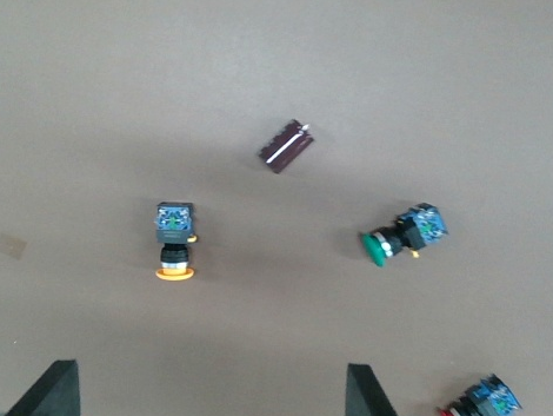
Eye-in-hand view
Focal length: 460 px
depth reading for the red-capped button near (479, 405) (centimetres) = 50.8
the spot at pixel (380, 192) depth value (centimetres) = 48.5
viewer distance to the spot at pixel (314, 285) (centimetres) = 50.3
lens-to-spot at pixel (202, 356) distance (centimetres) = 51.6
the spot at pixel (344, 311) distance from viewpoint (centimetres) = 51.0
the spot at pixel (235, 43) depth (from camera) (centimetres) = 45.1
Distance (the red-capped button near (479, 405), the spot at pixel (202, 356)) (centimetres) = 30.8
